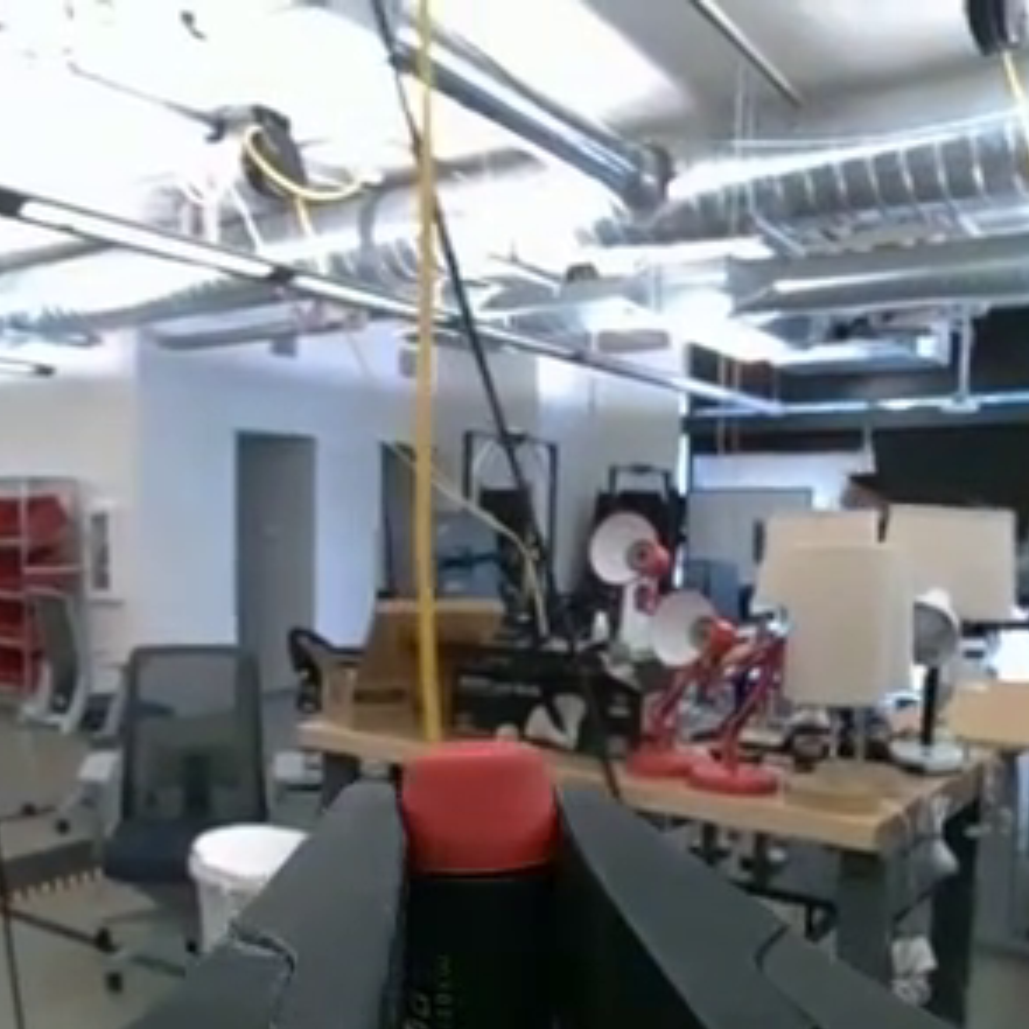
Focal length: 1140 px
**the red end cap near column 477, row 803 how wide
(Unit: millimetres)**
13 millimetres

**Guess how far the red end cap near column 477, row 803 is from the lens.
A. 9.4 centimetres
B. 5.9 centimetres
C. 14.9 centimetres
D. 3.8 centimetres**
A

